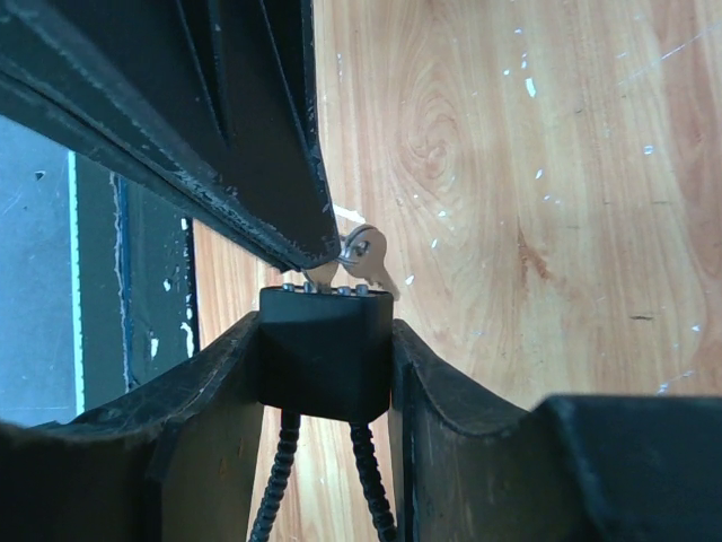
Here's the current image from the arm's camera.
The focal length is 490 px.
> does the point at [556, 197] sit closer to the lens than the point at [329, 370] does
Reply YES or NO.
NO
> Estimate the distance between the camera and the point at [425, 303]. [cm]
That's 23.1 centimeters.
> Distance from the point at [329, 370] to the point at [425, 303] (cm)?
About 12.3 centimeters apart.
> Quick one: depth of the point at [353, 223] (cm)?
25.1 centimeters.
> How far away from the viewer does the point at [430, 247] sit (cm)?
The point at [430, 247] sits about 23.1 centimeters away.
